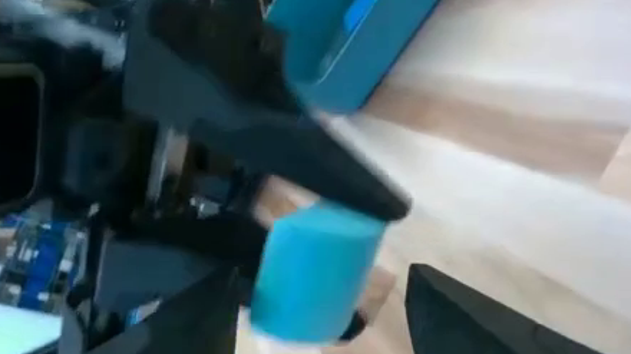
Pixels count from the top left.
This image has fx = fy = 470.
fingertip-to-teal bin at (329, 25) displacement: 3.8 centimeters right, 6.5 centimeters up, 41.0 centimeters forward
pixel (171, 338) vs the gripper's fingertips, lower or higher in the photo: lower
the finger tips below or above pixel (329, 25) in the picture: below
